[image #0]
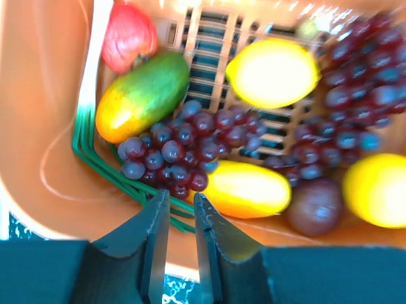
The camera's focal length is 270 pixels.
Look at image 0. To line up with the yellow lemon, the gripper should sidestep right.
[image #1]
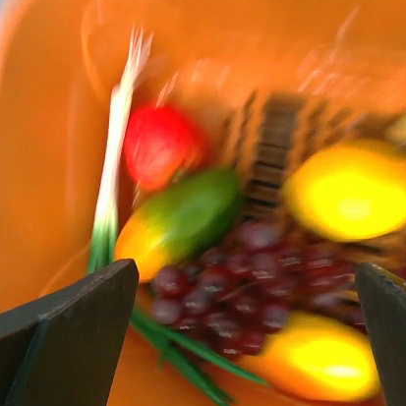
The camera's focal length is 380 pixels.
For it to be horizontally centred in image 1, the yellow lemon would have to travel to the left.
